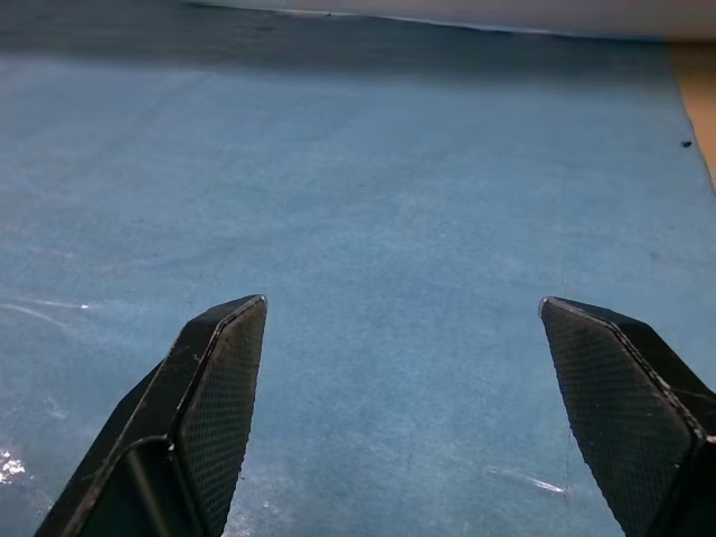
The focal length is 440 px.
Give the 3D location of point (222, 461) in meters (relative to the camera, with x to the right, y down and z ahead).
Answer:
(-0.022, 0.031, 0.072)

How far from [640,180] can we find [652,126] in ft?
0.213

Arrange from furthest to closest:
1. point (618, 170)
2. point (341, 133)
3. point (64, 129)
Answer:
1. point (64, 129)
2. point (341, 133)
3. point (618, 170)

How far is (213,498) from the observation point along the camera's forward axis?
6.8cm

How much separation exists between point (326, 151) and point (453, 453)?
200 millimetres

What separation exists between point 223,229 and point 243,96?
16.9 centimetres

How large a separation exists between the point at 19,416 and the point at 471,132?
0.273 m

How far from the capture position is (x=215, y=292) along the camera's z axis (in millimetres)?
199

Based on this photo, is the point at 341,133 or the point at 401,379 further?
the point at 341,133

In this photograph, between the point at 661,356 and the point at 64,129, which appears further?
the point at 64,129

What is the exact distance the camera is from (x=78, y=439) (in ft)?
0.500

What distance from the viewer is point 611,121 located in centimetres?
28.1

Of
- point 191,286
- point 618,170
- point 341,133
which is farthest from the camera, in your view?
point 341,133

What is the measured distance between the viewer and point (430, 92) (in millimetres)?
329

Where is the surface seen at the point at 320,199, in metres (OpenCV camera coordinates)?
(-0.019, -0.039, 0.244)

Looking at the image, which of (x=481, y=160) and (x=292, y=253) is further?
(x=481, y=160)

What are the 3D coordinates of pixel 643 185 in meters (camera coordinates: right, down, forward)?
(0.153, -0.046, 0.232)

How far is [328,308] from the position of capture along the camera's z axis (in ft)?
0.616

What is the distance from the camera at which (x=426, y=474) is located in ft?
0.449

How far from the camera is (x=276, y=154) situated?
0.924ft

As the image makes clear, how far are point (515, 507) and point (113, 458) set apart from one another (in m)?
0.116

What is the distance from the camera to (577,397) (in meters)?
0.088

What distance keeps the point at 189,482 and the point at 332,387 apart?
10.1 centimetres
